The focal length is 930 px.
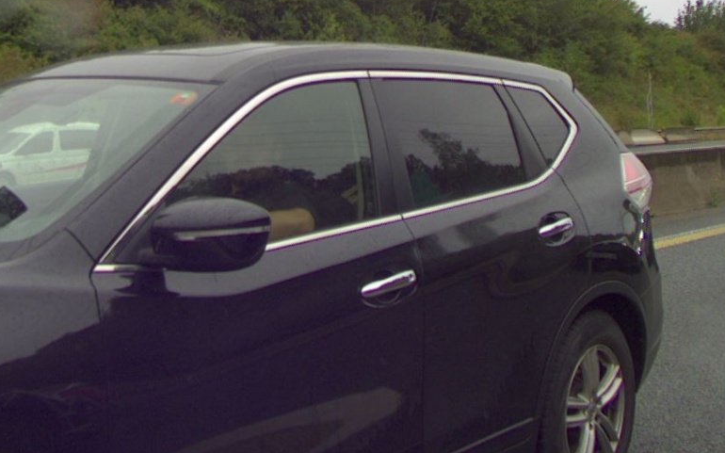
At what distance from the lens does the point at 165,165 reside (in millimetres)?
3760

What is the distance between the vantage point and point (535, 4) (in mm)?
59878

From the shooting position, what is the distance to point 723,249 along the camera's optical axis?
33.1 feet

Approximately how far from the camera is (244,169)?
2.97 metres

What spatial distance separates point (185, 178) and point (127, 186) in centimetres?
30

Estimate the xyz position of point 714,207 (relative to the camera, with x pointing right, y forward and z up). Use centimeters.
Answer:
(470, 1393, 32)

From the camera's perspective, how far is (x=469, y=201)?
4.73 metres

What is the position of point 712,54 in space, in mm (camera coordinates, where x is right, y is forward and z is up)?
(29440, 85439, 14510)

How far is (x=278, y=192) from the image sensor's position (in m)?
4.40

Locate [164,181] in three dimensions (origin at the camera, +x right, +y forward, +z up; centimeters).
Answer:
(-80, 371, 17)

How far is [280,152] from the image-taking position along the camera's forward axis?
2.97 m

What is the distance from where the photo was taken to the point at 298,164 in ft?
10.3

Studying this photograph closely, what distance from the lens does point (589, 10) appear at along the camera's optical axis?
67251 millimetres
